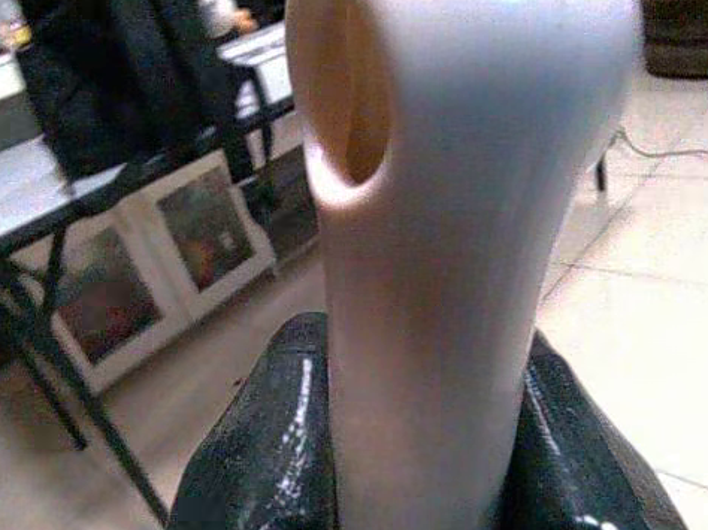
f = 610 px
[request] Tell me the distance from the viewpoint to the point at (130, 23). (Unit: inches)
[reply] 29 in
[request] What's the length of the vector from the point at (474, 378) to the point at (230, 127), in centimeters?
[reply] 80 cm
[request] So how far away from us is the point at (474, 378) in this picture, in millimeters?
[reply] 56 mm
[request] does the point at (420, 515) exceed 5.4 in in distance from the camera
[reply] No
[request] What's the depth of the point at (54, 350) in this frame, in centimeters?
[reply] 83 cm
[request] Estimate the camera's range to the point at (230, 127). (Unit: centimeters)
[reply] 81 cm
